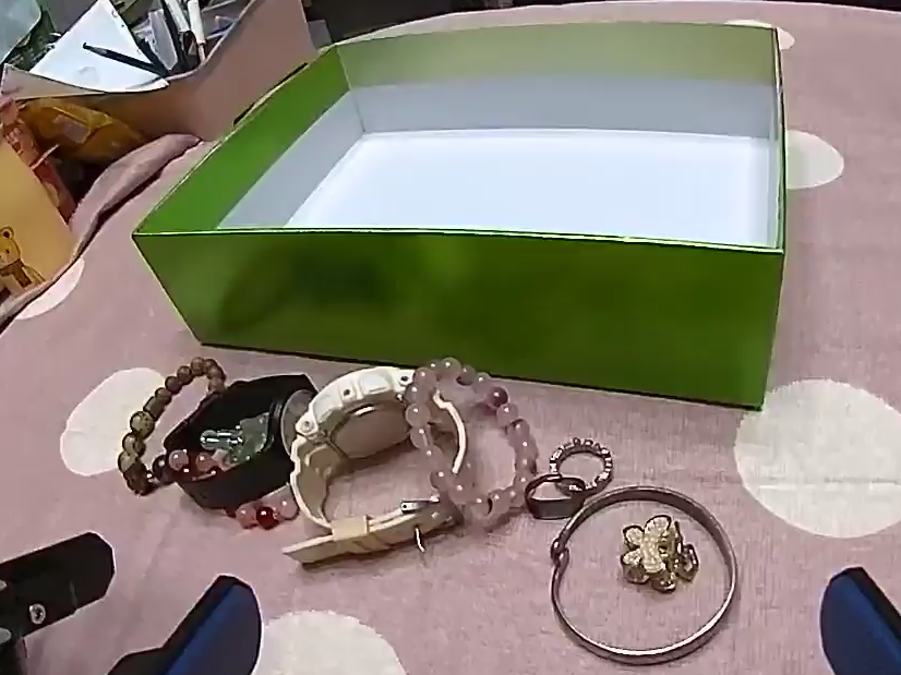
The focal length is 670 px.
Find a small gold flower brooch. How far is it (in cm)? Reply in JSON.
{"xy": [659, 562], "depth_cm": 19.7}
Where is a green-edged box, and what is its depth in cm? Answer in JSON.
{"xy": [550, 202], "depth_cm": 34.4}
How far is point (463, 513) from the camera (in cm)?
22.8
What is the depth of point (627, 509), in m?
0.225
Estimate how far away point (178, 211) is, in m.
0.287
